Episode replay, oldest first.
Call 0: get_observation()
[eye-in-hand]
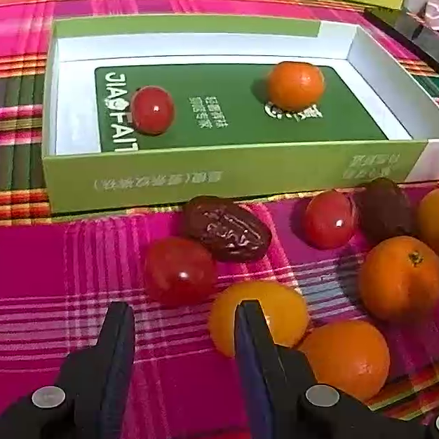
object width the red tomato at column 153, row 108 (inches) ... 1.0
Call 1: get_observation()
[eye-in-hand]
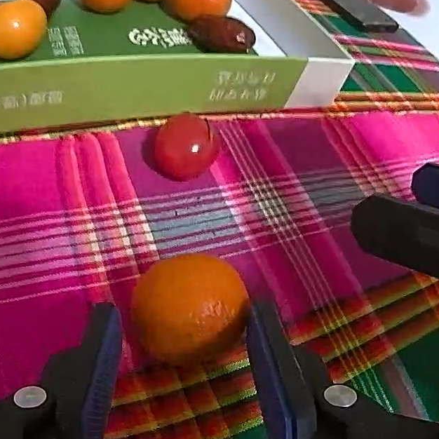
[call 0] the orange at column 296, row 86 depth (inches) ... 10.1
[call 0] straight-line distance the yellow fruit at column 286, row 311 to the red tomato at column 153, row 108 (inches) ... 5.3
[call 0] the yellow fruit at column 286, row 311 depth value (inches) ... 5.9
